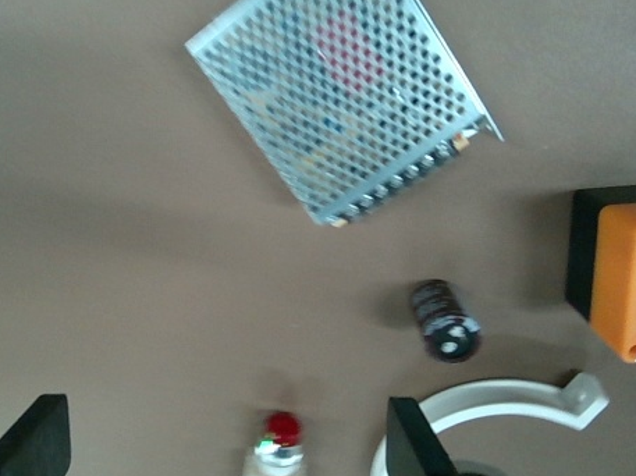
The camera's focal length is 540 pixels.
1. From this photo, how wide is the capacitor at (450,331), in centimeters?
The real width of the capacitor at (450,331) is roughly 2.5 cm.
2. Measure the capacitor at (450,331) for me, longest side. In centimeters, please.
Measured along its longest side, the capacitor at (450,331) is about 4.8 cm.
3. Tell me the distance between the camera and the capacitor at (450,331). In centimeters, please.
The z-distance from the camera to the capacitor at (450,331) is 27.9 cm.
